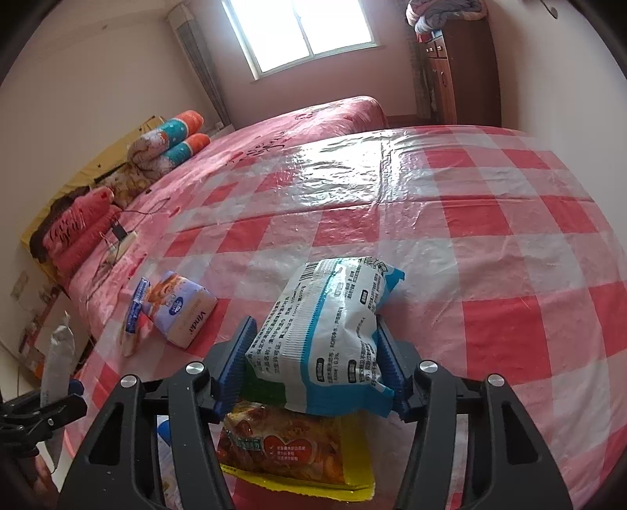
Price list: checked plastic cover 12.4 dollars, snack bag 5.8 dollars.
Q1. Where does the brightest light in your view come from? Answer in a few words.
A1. The window at the back

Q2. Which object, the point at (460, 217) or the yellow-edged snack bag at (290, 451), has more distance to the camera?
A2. Probably the point at (460, 217).

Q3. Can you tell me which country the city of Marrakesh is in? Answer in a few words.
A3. Morocco

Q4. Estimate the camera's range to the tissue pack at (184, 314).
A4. I'd say 159 mm.

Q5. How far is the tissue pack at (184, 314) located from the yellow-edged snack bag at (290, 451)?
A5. Roughly 129 mm in a straight line.

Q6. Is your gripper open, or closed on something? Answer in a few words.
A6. Closed on a packet

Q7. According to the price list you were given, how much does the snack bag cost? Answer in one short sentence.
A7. The snack bag costs 5.8 dollars.

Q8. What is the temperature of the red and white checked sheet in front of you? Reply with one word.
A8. Unknown

